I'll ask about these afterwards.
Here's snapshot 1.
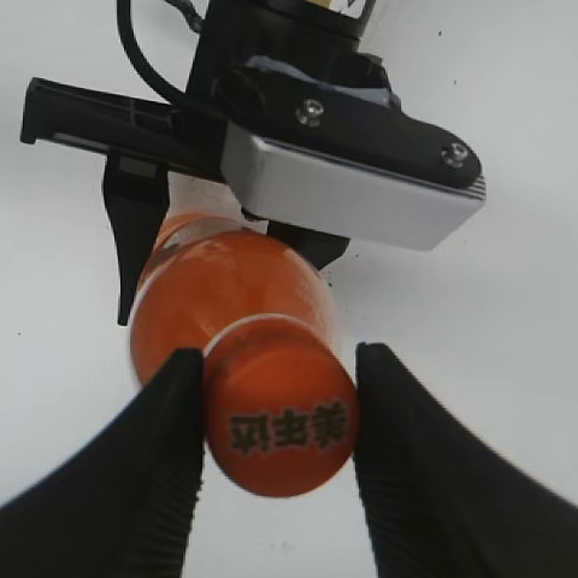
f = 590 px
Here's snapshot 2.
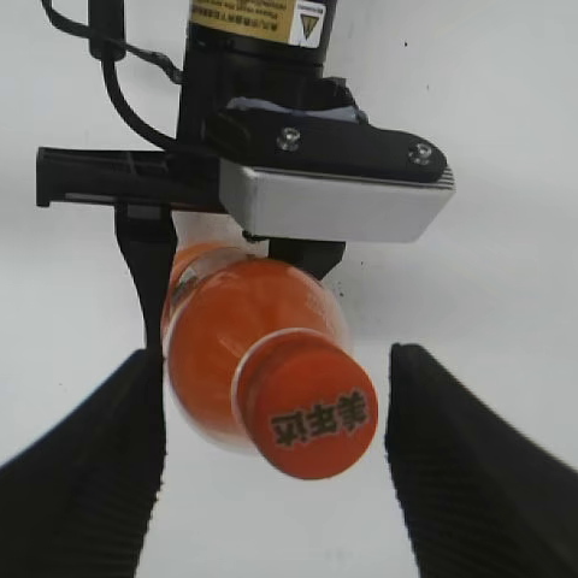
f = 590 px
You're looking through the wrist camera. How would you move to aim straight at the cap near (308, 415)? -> 0.8 cm to the right, 2.7 cm down
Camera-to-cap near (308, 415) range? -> 15.5 cm
